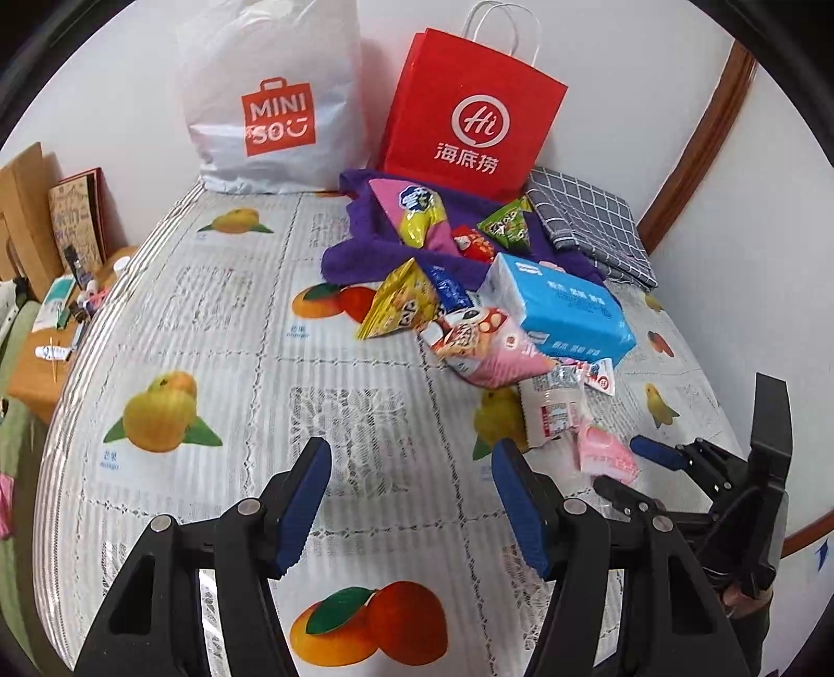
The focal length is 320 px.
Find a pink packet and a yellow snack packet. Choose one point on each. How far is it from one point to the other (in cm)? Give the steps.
Pink packet: at (482, 344), depth ≈ 20.9 cm
Yellow snack packet: at (406, 302), depth ≈ 22.9 cm
Difference in the image plane ≈ 5.9 cm
Depth difference = 22.9 − 20.9 = 2.0 cm
Total distance = √(difference in the image plane² + depth difference²) = √(5.9² + 2.0²) = 6.2 cm
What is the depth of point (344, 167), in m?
0.368
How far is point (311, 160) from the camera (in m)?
0.333
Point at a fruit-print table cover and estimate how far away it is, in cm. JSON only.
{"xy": [221, 321], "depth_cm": 21.5}
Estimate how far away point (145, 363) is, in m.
0.173
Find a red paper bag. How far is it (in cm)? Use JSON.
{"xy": [470, 118], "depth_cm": 34.0}
